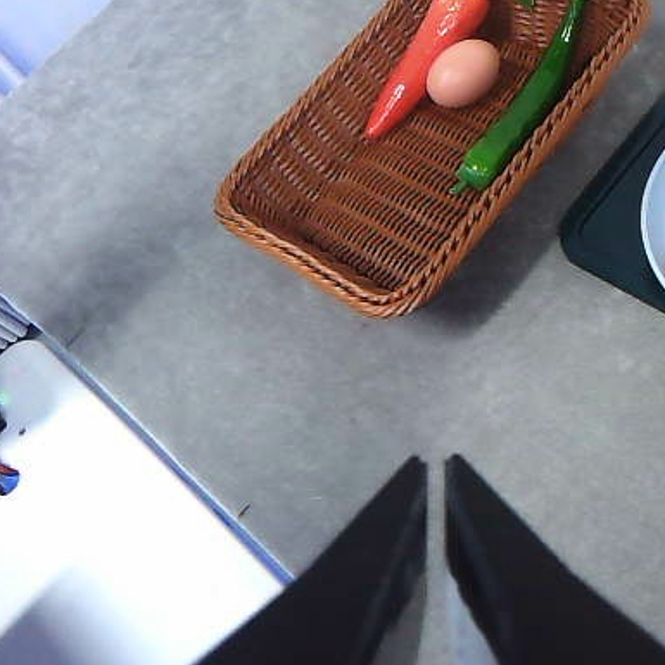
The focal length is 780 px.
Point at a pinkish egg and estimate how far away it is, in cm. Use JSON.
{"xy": [465, 73], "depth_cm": 55.0}
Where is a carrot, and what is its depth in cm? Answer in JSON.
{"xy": [427, 31], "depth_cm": 56.5}
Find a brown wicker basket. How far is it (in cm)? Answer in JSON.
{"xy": [368, 201], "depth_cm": 56.2}
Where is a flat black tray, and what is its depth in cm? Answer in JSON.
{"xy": [600, 218], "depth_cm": 50.4}
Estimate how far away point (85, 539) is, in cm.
50.7
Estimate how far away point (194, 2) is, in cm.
77.7
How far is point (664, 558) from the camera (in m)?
0.396
